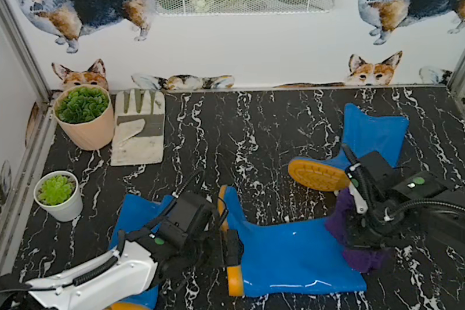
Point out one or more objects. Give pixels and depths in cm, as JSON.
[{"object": "green moss in white pot", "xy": [54, 191], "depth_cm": 91.0}, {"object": "green plant in pink pot", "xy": [79, 105], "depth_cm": 104.2}, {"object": "small white plant pot", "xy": [57, 193], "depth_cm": 91.5}, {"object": "pink ribbed plant pot", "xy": [84, 113], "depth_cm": 104.3}]
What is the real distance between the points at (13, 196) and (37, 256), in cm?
22.4
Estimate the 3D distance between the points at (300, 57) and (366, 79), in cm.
22.0
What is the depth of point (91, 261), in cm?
55.1
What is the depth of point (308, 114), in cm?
118.8
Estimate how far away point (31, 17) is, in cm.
108.4
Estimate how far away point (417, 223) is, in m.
0.595
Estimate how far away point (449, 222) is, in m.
0.551
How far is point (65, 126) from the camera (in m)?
1.026
